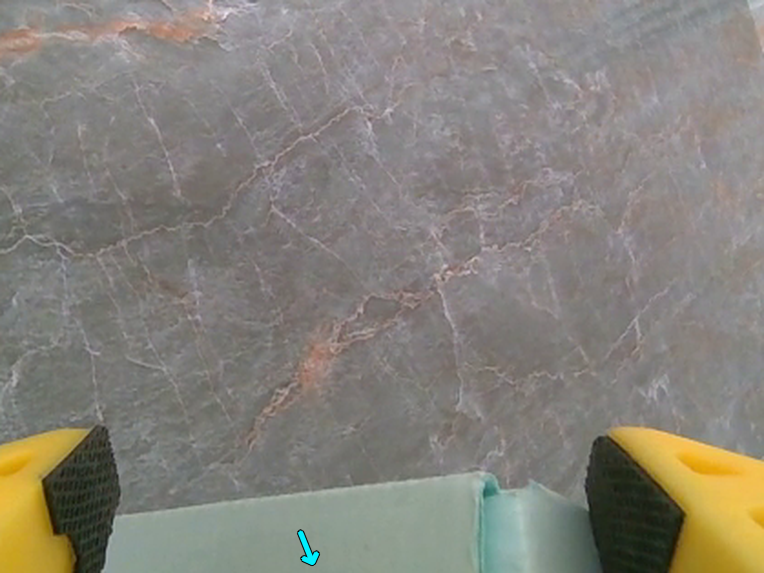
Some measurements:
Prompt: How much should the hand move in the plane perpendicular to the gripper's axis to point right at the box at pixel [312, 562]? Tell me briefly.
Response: Shift 0.5 centimetres left and 1.0 centimetres down.

